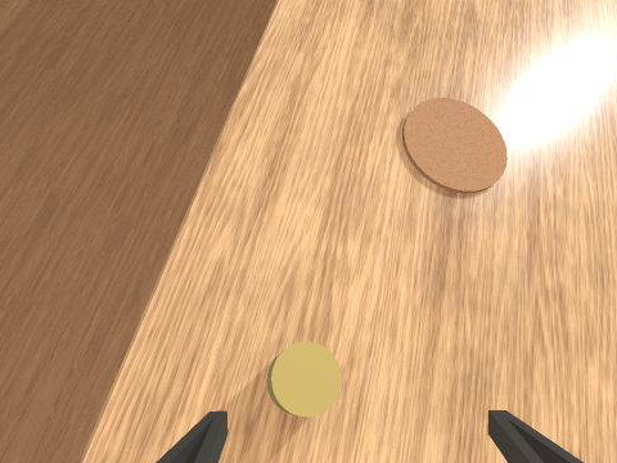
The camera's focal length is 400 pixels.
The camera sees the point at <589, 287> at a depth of twenty-nine centimetres.
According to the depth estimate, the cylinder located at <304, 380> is twenty-one centimetres from the camera.
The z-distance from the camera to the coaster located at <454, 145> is thirty-one centimetres.
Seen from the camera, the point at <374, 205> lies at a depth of twenty-nine centimetres.
